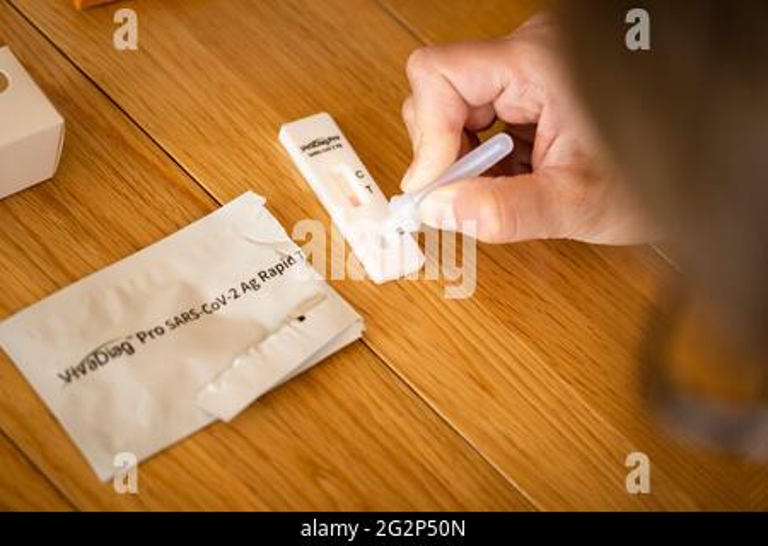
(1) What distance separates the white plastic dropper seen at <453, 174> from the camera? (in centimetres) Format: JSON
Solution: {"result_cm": 46.7}
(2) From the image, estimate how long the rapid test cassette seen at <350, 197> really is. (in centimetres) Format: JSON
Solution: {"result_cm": 6.4}
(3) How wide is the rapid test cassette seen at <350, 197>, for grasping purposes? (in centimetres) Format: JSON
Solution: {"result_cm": 1.9}
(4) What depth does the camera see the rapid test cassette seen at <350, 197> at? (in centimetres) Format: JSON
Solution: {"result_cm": 48.4}
